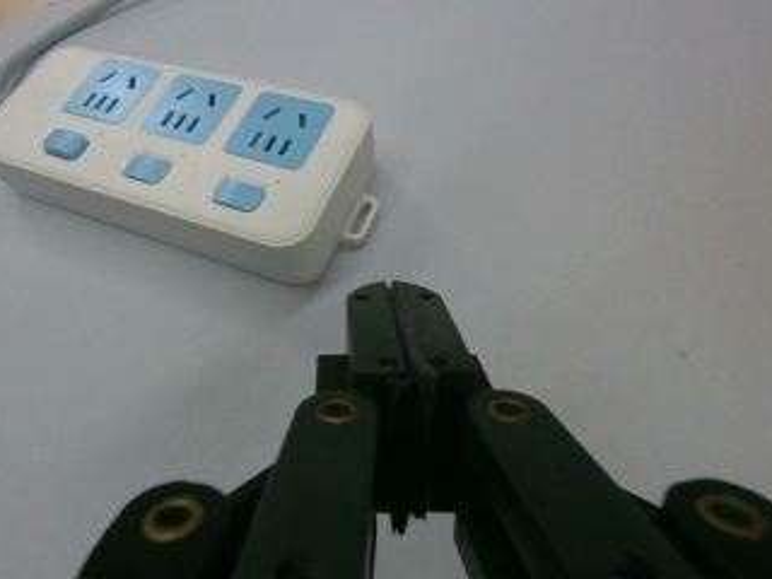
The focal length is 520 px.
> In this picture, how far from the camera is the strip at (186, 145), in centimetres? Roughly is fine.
Estimated at 20 centimetres.
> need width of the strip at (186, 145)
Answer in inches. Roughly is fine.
I'd put it at 3 inches.
